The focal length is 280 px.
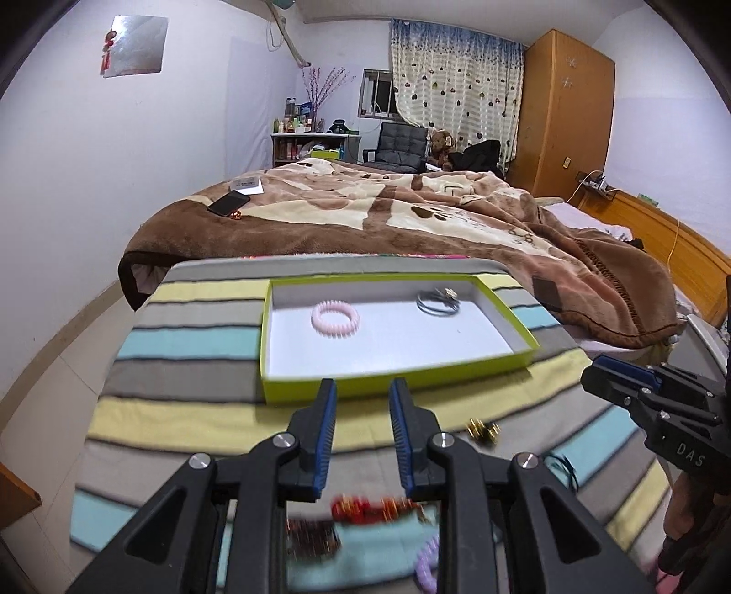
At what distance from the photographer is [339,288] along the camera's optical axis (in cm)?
34.0

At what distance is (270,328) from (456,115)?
2.719 meters

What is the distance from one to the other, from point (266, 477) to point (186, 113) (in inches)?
76.55

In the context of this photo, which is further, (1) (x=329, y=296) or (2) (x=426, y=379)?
(1) (x=329, y=296)

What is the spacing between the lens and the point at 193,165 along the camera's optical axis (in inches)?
54.46

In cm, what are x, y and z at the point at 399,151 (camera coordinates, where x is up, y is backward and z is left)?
(148.8, -223.8, -34.6)

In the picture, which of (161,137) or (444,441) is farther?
(161,137)

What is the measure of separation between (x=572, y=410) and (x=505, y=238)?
2.495 ft

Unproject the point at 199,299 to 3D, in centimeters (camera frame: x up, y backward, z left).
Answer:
(1.9, -32.2, 21.0)

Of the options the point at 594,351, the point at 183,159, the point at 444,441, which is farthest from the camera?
the point at 183,159

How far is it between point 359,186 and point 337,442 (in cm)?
108.3

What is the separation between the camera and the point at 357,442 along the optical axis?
0.201m

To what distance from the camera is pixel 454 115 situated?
202.4 centimetres

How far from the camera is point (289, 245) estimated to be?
0.610 metres

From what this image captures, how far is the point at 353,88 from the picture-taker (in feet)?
6.896

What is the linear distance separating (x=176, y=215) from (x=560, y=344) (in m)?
0.922

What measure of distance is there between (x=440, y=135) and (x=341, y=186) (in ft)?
5.507

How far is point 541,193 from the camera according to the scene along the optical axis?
1.573 meters

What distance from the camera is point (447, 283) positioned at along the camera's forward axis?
14.65 inches

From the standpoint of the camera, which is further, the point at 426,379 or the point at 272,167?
the point at 272,167

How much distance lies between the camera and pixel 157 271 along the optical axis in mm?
678

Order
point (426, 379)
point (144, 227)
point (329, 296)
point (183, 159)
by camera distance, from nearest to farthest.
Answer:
point (426, 379) < point (329, 296) < point (144, 227) < point (183, 159)

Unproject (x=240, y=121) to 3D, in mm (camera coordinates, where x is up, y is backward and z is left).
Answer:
(1481, -1640, 933)
